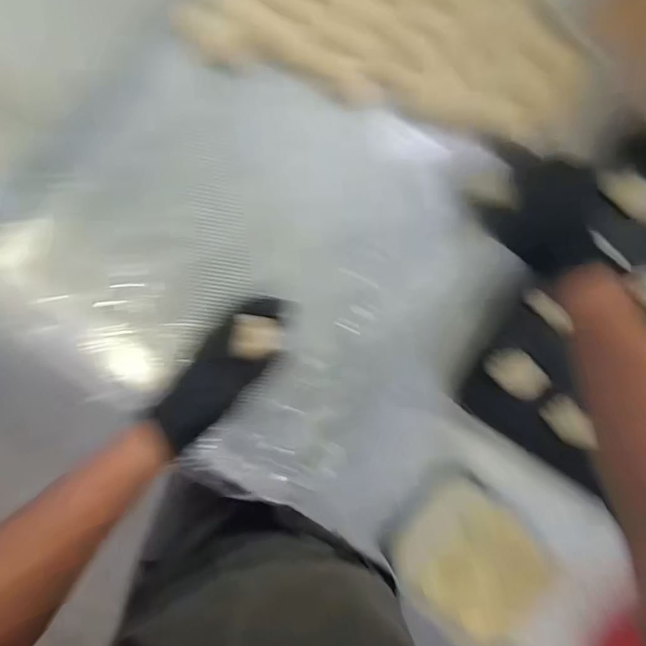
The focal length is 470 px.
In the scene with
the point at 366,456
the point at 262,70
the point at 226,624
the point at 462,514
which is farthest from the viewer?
the point at 462,514

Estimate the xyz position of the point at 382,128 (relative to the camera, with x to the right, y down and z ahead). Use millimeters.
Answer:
(60, -202, 485)

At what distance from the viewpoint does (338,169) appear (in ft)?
1.612

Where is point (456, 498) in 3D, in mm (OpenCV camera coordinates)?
(167, 221, 608)

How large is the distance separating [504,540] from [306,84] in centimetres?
56.5

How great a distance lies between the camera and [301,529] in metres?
0.534

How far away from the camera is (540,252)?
47.7cm

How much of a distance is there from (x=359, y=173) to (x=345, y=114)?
60mm

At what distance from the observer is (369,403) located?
52.7 cm

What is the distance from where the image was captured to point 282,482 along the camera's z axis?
1.611ft

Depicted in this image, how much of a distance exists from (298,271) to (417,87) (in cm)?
22.3

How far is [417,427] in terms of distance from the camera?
1.832 feet

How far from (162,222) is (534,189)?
0.379 m

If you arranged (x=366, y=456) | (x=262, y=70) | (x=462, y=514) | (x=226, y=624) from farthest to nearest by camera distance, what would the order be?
(x=462, y=514)
(x=366, y=456)
(x=262, y=70)
(x=226, y=624)

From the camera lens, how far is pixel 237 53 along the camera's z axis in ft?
1.514

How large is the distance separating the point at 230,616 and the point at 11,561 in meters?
0.160

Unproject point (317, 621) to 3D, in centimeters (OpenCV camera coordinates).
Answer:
(-0.4, 18.9, 30.2)

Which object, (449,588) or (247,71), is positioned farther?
(449,588)

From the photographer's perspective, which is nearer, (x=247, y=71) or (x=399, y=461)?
(x=247, y=71)

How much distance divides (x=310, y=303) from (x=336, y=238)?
76mm

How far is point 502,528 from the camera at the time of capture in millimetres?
581

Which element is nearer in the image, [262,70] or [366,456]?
[262,70]

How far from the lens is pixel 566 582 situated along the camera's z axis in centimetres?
54.0
